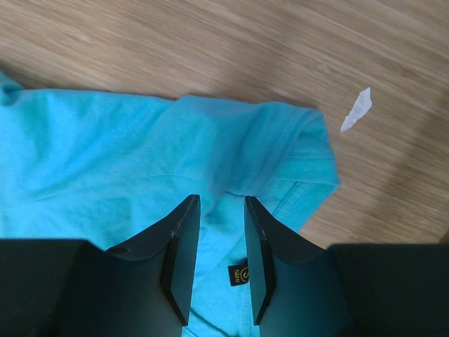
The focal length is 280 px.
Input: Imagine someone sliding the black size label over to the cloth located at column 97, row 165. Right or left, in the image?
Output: Left
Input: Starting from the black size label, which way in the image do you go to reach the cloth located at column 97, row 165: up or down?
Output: Up
